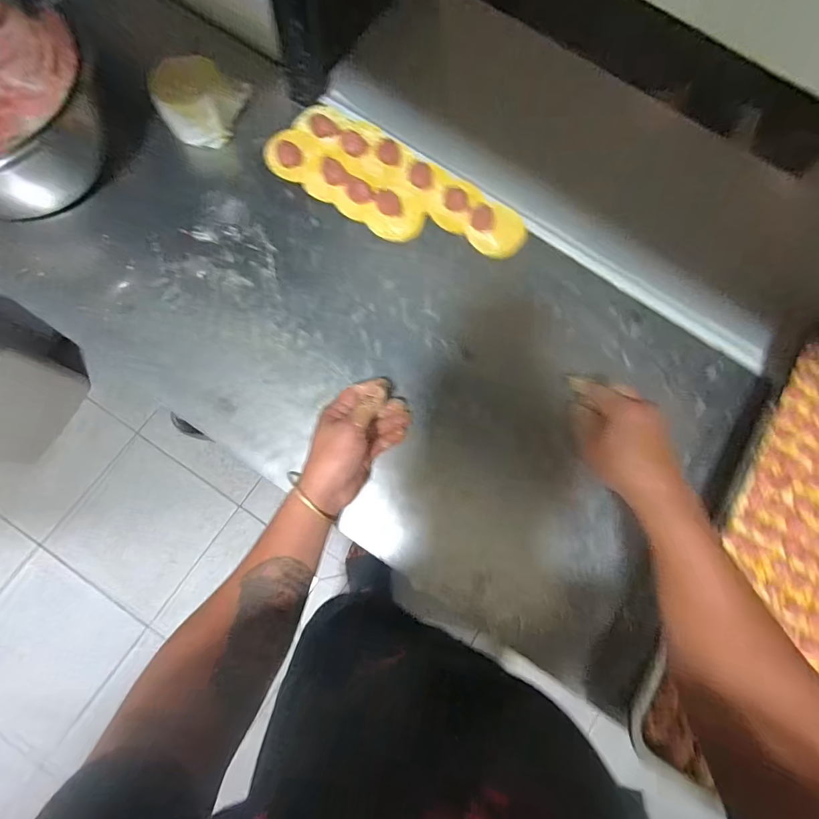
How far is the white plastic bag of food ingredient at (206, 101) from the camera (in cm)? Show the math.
Edges: (150, 72), (234, 127)
True size ≈ 13.5 cm
Size in the image = √((234 - 150)² + (127 - 72)²) = 100 px
Focal length ≈ 420 px
Distance = focal length × true size / size in the image = 420 × 13.5 / 100 = 56.7 cm
